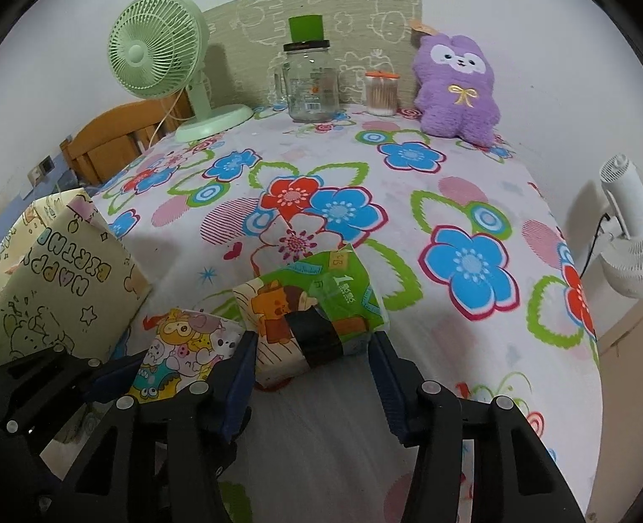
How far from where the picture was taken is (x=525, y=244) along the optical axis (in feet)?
0.569

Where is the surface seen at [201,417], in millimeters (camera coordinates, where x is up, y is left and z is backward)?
(-47, 36, -62)

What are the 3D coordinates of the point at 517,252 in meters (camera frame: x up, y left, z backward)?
(0.010, -0.162, -0.169)

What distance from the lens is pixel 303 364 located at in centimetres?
11.3

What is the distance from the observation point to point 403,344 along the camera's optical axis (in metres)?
0.132

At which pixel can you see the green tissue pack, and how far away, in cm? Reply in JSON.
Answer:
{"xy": [313, 316], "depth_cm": 11.6}

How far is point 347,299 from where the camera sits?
12.0 centimetres

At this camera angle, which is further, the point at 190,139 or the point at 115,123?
the point at 115,123

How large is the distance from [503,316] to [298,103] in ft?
1.278

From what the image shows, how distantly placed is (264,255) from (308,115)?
290 millimetres

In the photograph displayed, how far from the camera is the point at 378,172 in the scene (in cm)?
25.3

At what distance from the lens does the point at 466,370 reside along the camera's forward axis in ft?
0.384

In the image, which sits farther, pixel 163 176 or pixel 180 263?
pixel 163 176

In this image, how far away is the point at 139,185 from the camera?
315mm

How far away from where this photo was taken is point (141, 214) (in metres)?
0.253

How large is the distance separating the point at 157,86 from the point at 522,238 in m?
0.547

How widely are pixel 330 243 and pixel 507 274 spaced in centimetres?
13.6

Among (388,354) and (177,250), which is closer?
(388,354)
